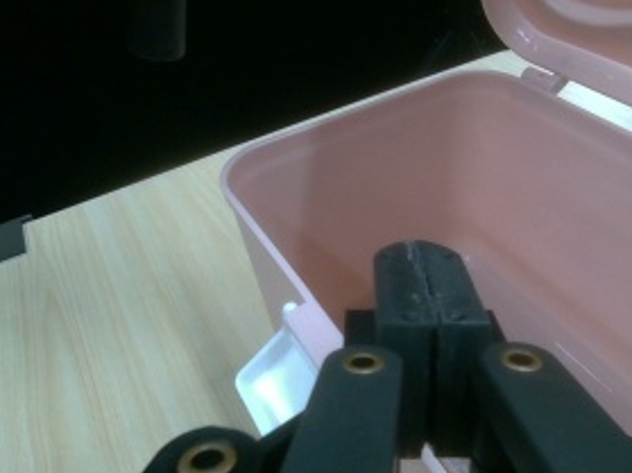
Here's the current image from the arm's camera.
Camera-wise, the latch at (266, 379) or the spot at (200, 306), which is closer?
the latch at (266, 379)
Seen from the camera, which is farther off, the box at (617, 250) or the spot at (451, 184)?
the spot at (451, 184)
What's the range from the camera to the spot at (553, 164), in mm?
around 238 millimeters
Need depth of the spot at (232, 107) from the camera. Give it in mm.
around 918 millimeters
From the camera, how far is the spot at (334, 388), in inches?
around 2.5 inches
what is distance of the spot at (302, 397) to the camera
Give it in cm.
around 14.9 centimeters
